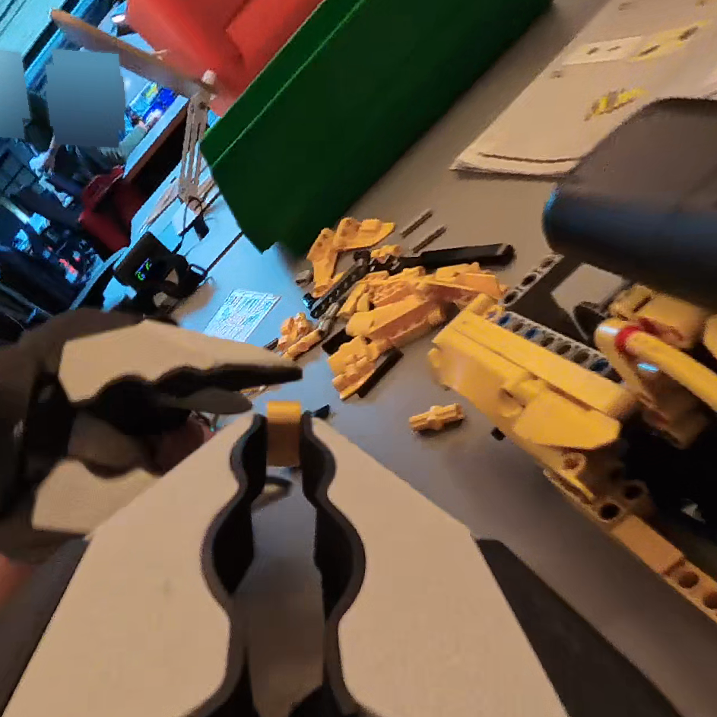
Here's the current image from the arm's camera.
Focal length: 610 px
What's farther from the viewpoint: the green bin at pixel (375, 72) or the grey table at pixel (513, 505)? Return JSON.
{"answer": "green bin"}
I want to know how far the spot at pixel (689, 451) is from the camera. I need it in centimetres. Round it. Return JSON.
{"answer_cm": 16}
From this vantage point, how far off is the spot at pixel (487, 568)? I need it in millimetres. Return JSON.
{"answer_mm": 88}
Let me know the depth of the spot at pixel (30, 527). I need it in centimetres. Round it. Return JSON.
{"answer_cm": 20}
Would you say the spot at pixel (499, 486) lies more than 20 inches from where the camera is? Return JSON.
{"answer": false}
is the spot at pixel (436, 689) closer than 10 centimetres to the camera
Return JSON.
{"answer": true}
